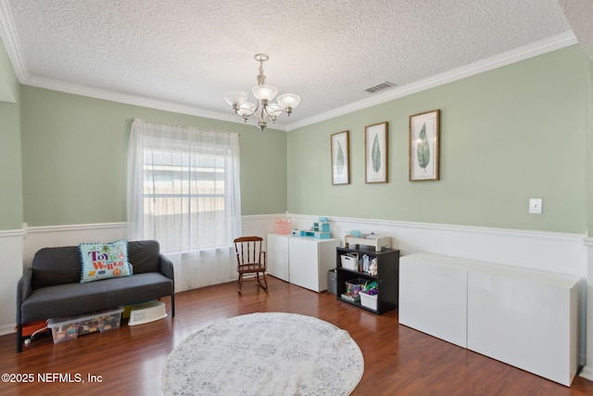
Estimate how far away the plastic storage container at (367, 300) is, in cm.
342.8
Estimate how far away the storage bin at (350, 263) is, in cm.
371.5
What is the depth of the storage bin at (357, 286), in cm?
372.1
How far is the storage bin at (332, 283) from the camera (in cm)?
404.5
